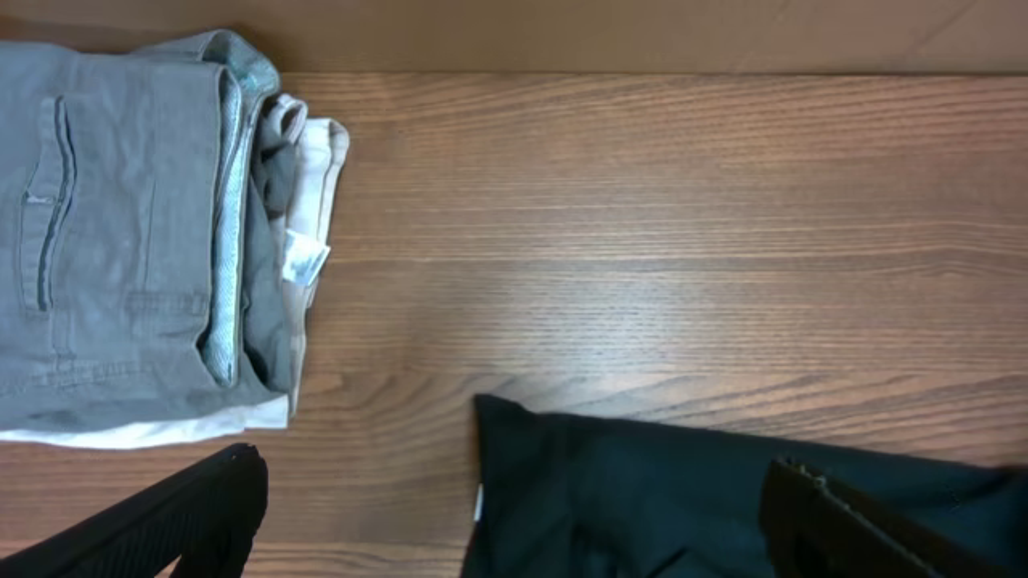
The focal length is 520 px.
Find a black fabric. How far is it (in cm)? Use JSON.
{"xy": [622, 498], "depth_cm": 38.4}
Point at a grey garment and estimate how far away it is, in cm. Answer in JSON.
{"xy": [108, 118], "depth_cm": 29.2}
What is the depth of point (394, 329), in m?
0.406
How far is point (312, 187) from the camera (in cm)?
39.8
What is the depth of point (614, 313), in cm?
41.1
